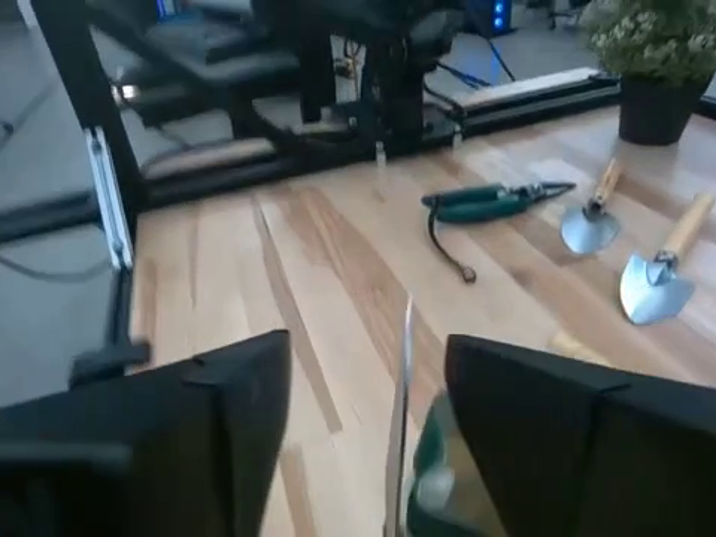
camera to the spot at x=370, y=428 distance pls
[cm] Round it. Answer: 30 centimetres
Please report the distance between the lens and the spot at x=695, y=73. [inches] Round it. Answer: 20 inches
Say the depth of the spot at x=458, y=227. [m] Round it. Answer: 0.49 metres
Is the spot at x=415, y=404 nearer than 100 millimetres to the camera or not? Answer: no
